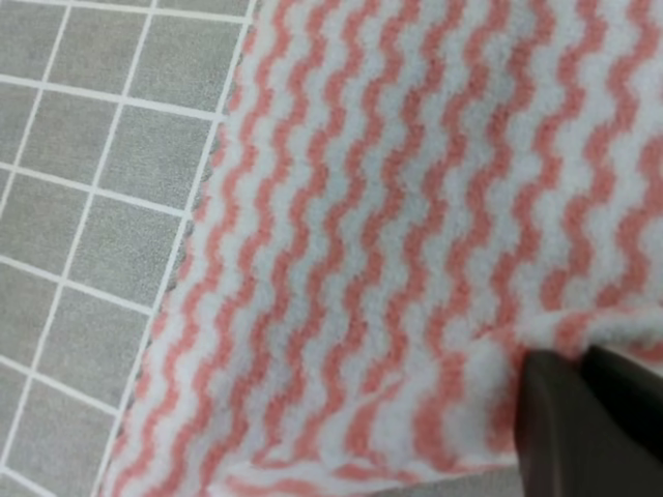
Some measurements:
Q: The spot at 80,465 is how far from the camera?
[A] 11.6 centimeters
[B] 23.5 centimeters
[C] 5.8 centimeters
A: [B] 23.5 centimeters
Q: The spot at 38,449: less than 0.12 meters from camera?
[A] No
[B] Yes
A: [A] No
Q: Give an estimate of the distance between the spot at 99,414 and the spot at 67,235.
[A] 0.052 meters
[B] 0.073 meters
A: [B] 0.073 meters
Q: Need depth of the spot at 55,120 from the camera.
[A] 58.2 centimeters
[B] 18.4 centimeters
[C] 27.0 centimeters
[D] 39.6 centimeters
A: [C] 27.0 centimeters
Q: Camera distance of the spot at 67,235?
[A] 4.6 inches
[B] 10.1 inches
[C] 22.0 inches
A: [B] 10.1 inches
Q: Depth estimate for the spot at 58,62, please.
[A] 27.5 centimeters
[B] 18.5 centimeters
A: [A] 27.5 centimeters
